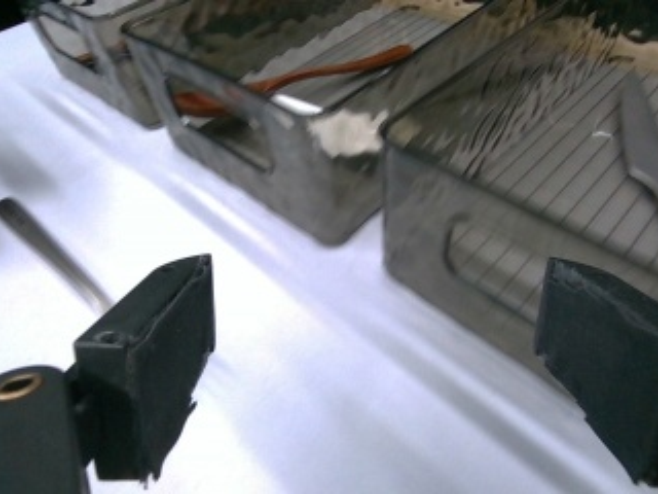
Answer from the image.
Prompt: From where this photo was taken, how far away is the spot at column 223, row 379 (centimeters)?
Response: 18.3 cm

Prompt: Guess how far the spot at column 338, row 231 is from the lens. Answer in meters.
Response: 0.216 m

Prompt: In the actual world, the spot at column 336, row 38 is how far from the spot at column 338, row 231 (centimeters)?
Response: 21.6 cm

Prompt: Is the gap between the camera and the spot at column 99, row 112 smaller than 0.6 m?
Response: yes

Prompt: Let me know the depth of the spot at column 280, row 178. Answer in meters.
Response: 0.209 m

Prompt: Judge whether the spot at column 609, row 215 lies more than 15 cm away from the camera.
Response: yes

